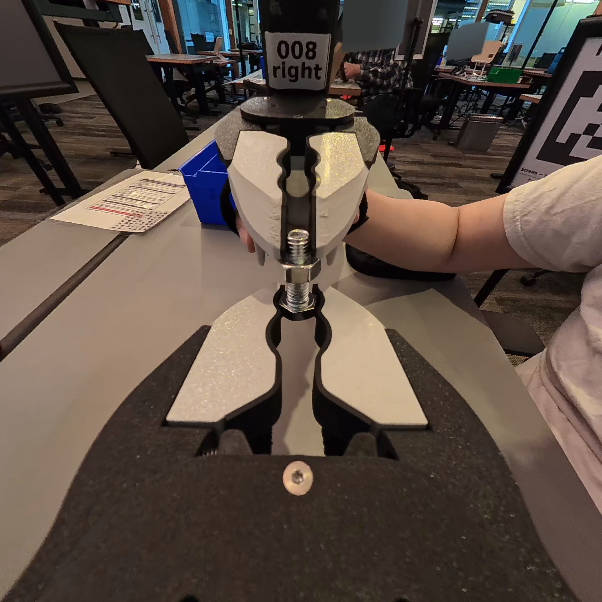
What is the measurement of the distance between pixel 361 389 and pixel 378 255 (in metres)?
0.309

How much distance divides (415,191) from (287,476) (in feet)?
8.185

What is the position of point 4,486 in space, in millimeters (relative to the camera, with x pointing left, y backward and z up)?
(233, -199, -146)

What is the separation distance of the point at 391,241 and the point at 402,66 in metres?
1.965

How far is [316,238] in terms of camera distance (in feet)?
0.309

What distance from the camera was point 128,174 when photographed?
65.1 cm

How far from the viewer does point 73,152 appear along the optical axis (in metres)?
2.836

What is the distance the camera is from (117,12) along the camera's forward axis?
197.4 cm

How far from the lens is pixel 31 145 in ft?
8.530

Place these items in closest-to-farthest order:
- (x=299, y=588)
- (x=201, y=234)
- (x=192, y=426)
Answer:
(x=299, y=588) < (x=192, y=426) < (x=201, y=234)

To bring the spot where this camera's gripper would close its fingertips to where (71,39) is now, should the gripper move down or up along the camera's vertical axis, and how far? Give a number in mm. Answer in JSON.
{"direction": "up", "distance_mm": 773}

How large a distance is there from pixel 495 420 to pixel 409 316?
145 mm

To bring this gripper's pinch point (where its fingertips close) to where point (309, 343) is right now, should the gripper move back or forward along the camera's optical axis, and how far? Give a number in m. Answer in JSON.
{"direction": "forward", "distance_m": 0.166}

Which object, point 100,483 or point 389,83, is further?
point 389,83

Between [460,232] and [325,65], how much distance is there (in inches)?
10.86

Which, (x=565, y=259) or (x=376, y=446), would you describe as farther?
(x=565, y=259)

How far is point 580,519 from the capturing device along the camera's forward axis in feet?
0.664

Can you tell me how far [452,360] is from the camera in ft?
0.999

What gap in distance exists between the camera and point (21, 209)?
190.3 centimetres

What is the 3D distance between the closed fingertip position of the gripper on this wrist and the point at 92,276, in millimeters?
387

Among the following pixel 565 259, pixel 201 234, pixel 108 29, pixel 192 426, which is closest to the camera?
pixel 192 426

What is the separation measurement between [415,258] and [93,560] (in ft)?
1.232

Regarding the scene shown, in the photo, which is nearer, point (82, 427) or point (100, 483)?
point (100, 483)

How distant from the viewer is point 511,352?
18.12 inches

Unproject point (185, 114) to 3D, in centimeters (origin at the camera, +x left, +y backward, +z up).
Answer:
(196.0, -427.3, 315.4)

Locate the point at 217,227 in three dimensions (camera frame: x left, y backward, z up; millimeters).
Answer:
(163, -491, 142)

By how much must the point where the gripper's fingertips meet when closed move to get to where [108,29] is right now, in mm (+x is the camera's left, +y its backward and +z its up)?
(686, -756, 960)
